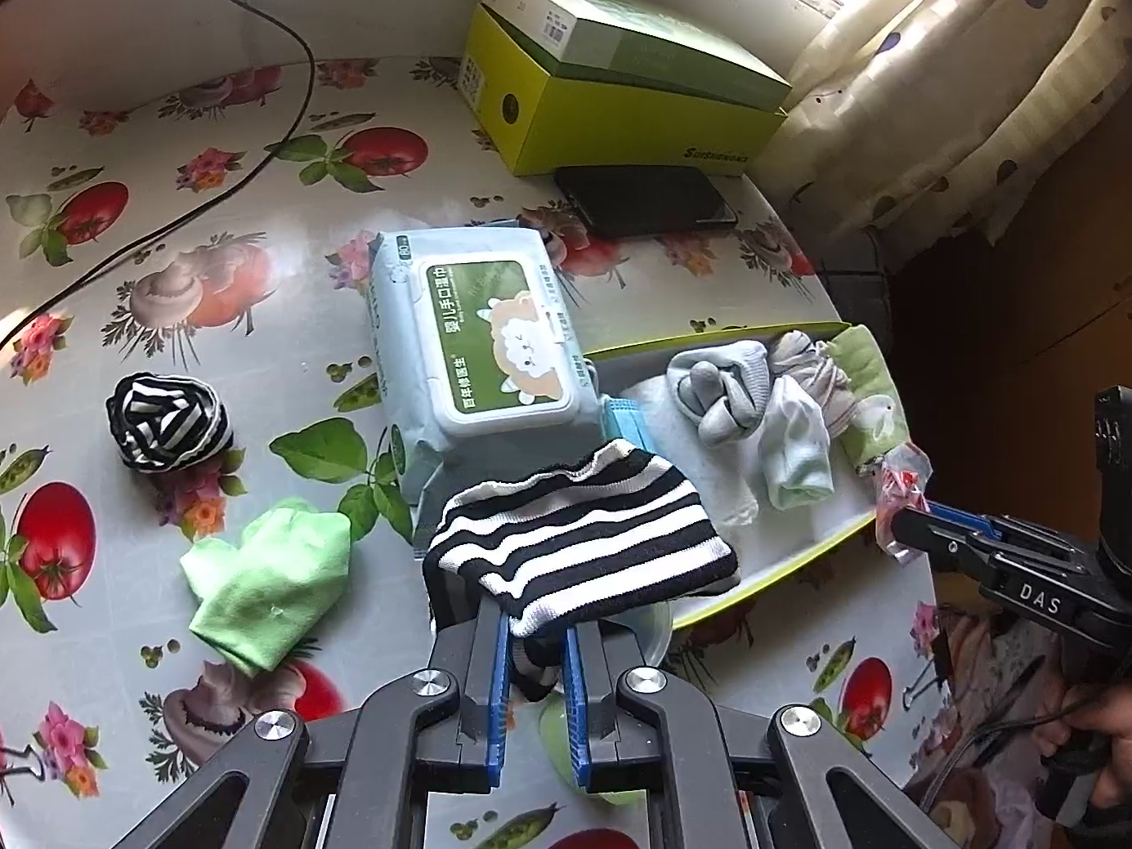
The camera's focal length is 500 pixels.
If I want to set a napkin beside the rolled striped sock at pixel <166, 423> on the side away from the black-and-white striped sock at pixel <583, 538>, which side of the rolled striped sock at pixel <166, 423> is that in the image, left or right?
left
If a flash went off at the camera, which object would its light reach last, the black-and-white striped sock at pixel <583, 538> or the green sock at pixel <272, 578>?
the green sock
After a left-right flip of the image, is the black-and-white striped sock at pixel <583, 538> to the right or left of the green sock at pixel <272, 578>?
left
